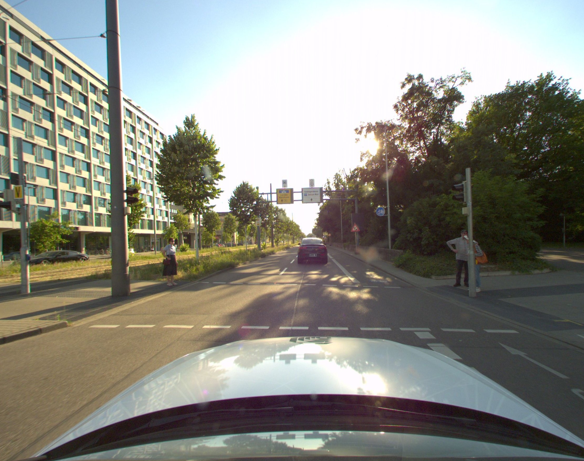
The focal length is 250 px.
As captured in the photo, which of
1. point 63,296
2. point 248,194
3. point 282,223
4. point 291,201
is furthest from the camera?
point 282,223

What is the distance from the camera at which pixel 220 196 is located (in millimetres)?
14208

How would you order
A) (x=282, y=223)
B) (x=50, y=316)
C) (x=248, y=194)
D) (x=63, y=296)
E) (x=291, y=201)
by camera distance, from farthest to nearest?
(x=282, y=223) → (x=291, y=201) → (x=248, y=194) → (x=63, y=296) → (x=50, y=316)

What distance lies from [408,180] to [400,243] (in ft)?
15.9

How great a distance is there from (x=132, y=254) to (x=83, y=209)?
28.3m

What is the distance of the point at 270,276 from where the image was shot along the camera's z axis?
36.7 ft

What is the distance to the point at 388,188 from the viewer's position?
55.4 feet

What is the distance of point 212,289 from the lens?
27.2 ft

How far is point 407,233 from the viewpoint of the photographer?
13.0 meters

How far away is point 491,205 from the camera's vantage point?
1078cm

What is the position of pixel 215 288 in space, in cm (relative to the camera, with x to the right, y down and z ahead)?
(-254, 194, 860)

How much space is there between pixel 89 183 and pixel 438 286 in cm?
5556

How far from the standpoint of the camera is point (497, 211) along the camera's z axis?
10169mm

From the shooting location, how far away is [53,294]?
7.91m

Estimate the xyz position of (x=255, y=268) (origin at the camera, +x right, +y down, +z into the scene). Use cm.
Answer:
(-210, 219, 1494)

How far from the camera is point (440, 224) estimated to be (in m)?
11.9

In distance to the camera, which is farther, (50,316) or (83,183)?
(83,183)

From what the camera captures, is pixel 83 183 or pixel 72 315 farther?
pixel 83 183

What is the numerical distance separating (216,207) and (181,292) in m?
7.32

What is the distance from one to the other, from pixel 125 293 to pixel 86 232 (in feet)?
160

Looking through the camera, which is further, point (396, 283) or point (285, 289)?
point (396, 283)

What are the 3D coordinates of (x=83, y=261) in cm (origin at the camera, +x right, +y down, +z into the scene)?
(-1591, 237, 2040)

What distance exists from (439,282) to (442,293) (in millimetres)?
1784
